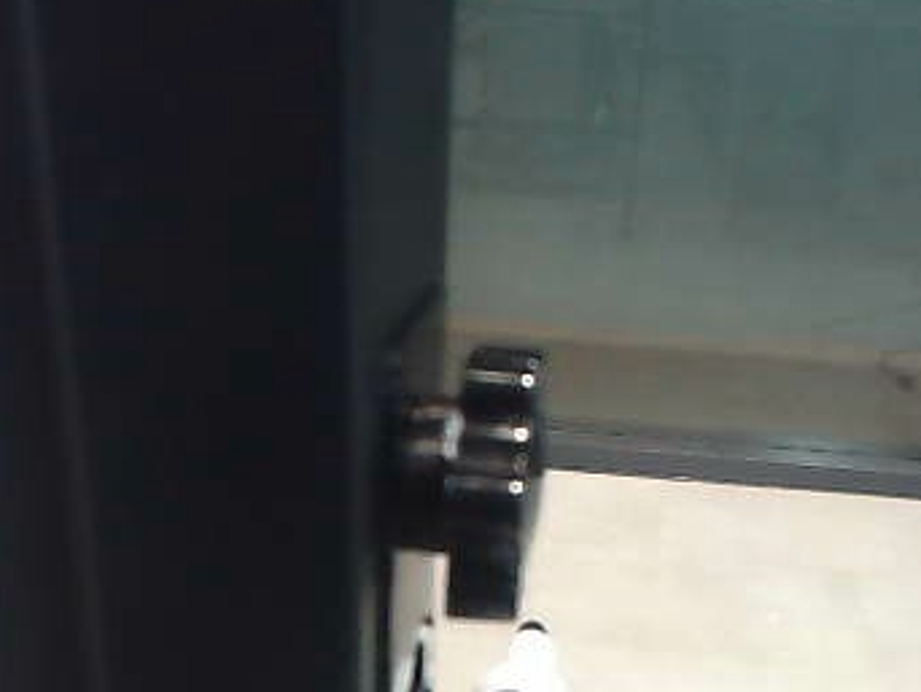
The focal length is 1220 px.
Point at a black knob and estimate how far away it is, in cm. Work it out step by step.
Location: (472, 453)
Edges: (401, 478), (538, 485)
Size in the image = sqrt((538 - 401)**2 + (485 - 478)**2) = 137 px
Real size ~ 1.0 cm
Depth = focal length * real size / size in the image = 1220 * 1.0 / 137 = 8.9 cm
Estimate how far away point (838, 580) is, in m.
1.949
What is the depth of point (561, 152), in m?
1.945
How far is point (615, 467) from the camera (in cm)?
216.4
